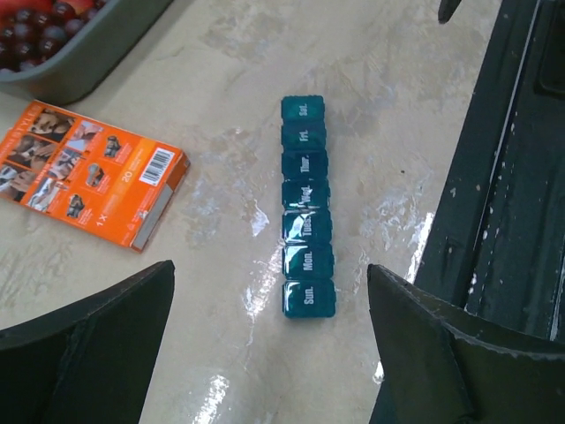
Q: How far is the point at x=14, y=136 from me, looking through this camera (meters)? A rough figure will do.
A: ~0.33 m
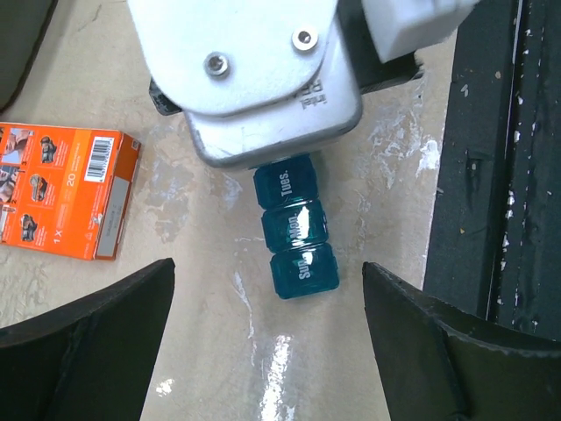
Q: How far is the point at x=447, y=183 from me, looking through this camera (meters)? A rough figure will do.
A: ~0.23 m
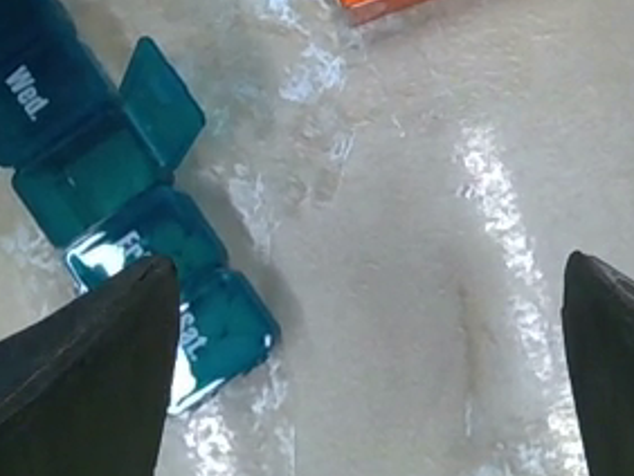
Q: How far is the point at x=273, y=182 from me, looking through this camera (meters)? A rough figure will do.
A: ~0.28 m
